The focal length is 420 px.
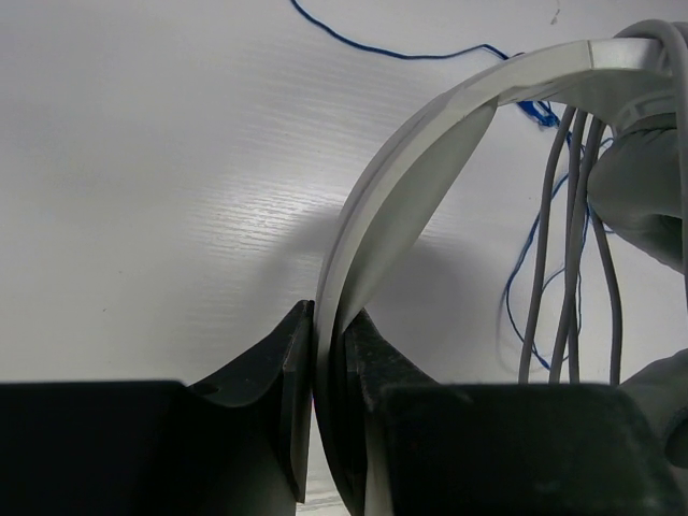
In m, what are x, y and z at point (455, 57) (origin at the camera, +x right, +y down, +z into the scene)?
(0.072, -0.138, 0.279)

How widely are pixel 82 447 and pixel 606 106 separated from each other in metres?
0.14

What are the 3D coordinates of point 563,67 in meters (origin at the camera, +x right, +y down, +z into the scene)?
(0.053, -0.048, 0.103)

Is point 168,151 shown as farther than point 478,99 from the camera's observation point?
Yes

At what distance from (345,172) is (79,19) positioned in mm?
148

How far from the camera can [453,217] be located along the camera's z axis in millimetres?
263

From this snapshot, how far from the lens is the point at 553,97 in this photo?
0.386 feet

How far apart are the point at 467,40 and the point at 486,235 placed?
0.446ft

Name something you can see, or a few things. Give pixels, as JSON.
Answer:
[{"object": "grey cable", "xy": [575, 215]}]

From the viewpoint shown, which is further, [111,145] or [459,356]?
[459,356]

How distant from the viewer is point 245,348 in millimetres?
207

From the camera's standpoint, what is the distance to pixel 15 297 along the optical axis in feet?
0.58

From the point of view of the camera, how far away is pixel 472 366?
0.836ft

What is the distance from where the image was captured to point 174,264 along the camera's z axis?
0.656 feet

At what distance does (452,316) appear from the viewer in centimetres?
25.3

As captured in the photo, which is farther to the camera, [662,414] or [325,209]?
[325,209]

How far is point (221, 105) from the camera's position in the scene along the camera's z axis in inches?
8.57

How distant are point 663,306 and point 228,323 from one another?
0.33 m
